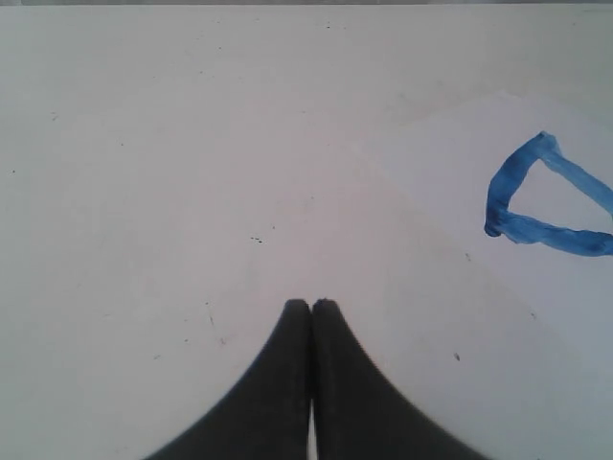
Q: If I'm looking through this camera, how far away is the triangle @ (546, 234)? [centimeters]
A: 32.3 cm.
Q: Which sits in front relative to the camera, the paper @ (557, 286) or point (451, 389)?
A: Point (451, 389).
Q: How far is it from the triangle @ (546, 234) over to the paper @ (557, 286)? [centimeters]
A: 4.4 cm.
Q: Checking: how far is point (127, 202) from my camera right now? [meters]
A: 0.345 m.
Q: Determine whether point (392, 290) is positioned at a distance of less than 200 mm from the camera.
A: No.
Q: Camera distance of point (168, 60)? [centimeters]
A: 51.9 cm.
